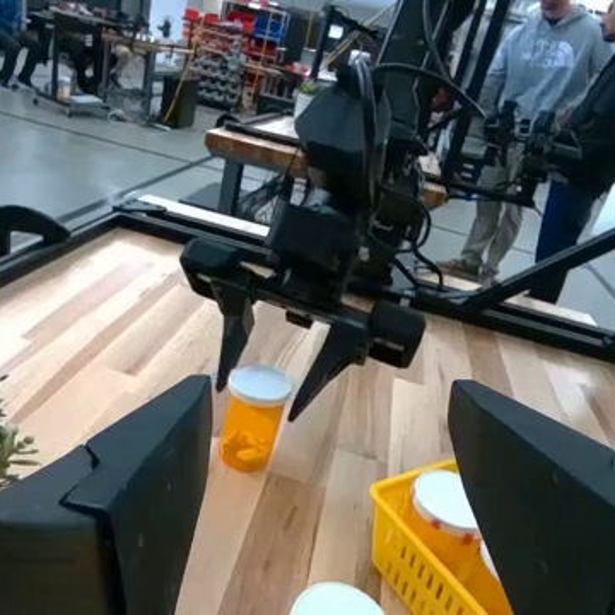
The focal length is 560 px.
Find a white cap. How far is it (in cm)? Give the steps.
Location: (260, 385)
Opposite edges: (229, 386), (291, 386)
Apparent size = 291 - 229 = 62 px
Physical size ≈ 4.4 cm
Depth = focal length × physical size / apparent size = 560 × 4.4 / 62 = 39.7 cm
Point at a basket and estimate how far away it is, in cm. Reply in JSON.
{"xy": [419, 586], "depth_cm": 30.6}
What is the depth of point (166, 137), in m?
5.259
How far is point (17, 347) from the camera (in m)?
0.474
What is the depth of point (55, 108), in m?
5.230
